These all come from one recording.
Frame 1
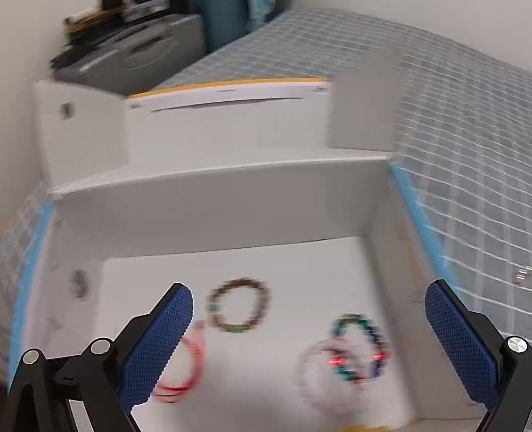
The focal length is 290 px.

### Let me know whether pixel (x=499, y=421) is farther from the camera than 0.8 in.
yes

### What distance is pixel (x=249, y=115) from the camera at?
17.5 in

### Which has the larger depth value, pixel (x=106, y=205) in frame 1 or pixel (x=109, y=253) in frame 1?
pixel (x=109, y=253) in frame 1

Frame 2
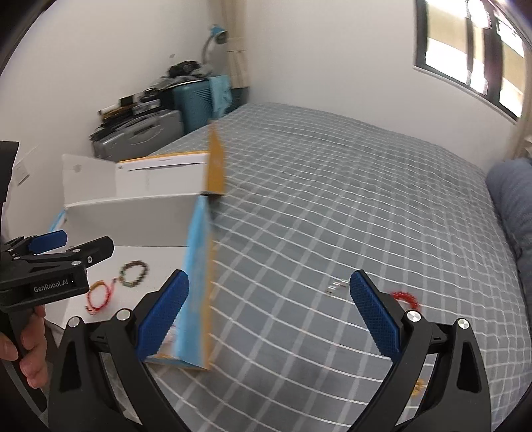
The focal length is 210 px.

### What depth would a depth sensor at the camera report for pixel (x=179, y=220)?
12.7 in

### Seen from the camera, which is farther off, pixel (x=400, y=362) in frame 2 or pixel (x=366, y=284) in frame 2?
pixel (x=366, y=284) in frame 2

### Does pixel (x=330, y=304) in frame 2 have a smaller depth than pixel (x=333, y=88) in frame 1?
yes

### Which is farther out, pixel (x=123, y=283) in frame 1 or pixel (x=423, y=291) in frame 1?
pixel (x=123, y=283) in frame 1

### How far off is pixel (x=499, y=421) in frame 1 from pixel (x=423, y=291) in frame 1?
7.1 in

